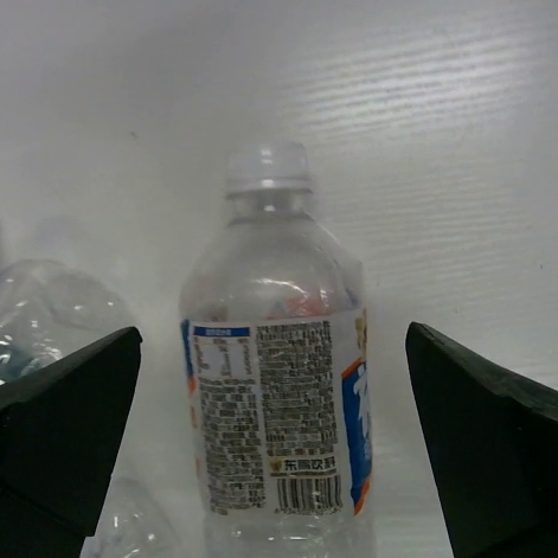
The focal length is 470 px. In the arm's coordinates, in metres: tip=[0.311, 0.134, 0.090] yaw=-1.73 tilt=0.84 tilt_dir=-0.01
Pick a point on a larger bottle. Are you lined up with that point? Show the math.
Larger bottle: at (275, 312)
Spot straight below the gripper: (274, 335)
Offset right in the image ≈ 0.000 m
Offset up in the image ≈ 0.007 m
Image right, in the arm's axes = (cos(yaw), sin(yaw)) = (cos(-1.73), sin(-1.73)) = (-0.159, -0.987)
Image up, in the arm's axes = (-sin(yaw), cos(yaw)) = (0.987, -0.159)
Move = offset right × image right + offset up × image up = 0.000 × (-0.159, -0.987) + 0.007 × (0.987, -0.159) = (0.007, -0.001) m
Goal = tip + move = (0.311, 0.134) + (0.007, -0.001) = (0.318, 0.133) m
Distance to move = √(0.007² + (-0.001)²) = 0.007 m
Lined up (within 0.02 m)? 0.007 < 0.02, so yes
